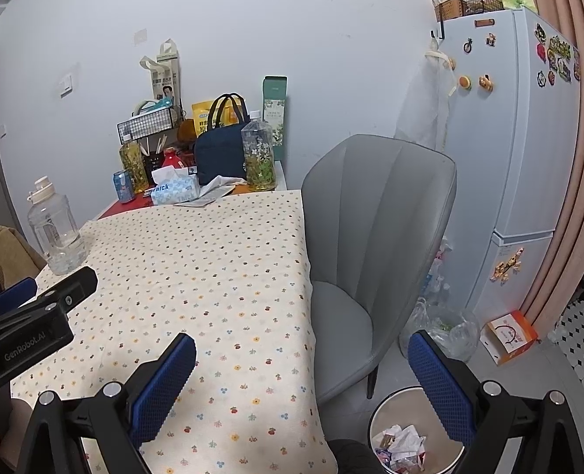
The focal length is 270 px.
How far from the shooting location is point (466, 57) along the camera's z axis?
2.343 ft

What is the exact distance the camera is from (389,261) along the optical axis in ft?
2.067

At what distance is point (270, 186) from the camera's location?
779mm

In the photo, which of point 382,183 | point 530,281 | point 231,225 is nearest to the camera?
point 231,225

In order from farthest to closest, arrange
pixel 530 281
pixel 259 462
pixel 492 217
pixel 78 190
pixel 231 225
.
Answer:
1. pixel 78 190
2. pixel 530 281
3. pixel 492 217
4. pixel 231 225
5. pixel 259 462

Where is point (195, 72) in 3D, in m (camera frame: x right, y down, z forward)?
(-0.412, -0.704, 0.936)

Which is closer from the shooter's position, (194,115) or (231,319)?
(231,319)

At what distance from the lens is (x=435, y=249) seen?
0.466 meters

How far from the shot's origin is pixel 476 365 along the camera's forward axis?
90.8 cm

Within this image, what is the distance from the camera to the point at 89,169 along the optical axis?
1.066 m

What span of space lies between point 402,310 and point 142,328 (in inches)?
19.68

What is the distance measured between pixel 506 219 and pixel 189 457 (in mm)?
1061

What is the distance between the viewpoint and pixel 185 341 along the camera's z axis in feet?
0.319

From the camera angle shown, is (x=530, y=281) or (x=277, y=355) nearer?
(x=277, y=355)

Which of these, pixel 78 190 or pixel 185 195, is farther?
pixel 78 190

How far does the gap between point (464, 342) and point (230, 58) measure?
4.818 feet

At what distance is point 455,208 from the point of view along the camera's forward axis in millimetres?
1035

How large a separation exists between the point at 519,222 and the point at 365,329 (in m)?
0.720

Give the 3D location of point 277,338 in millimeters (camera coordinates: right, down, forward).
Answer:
(-19, 126, 319)

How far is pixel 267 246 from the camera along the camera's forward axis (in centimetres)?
51.1

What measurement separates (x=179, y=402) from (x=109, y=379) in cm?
11.6

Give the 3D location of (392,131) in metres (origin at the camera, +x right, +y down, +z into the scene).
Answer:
(0.456, -0.492, 1.114)

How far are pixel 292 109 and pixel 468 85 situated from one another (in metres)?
0.739
